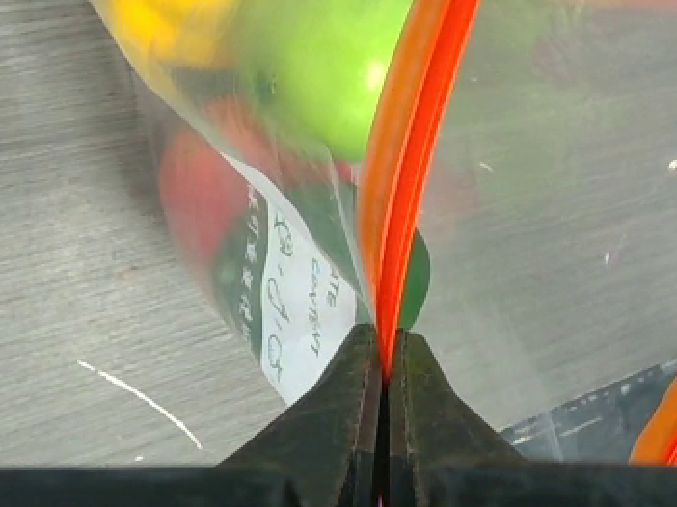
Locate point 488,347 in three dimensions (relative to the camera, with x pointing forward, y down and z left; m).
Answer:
(0.468, 0.059, -0.094)

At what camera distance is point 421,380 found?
111 mm

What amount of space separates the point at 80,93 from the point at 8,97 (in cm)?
2.8

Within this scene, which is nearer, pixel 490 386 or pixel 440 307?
pixel 440 307

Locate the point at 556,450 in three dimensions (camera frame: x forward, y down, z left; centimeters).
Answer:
(51.7, 13.7, -15.2)

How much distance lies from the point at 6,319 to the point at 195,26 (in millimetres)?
159

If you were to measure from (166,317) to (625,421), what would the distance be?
13.92 inches

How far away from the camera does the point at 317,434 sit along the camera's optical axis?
0.091 m

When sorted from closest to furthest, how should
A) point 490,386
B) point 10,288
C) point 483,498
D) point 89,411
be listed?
point 483,498 < point 10,288 < point 89,411 < point 490,386

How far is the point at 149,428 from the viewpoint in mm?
381

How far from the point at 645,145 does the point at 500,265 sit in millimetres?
134

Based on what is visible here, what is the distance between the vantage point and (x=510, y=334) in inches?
18.62

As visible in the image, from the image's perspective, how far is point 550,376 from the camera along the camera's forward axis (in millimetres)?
498

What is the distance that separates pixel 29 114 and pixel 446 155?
8.31 inches

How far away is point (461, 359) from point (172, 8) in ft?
0.910

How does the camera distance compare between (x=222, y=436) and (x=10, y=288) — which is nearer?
(x=10, y=288)

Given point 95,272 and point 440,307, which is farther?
point 440,307

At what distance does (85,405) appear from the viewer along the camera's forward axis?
14.32 inches

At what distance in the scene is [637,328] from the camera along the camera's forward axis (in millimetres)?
526

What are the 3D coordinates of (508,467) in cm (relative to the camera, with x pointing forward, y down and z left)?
(3.5, 1.0, -0.8)

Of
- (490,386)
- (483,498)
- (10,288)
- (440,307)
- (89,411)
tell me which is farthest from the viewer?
(490,386)

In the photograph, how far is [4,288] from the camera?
335 mm

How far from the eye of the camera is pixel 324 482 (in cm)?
7.5
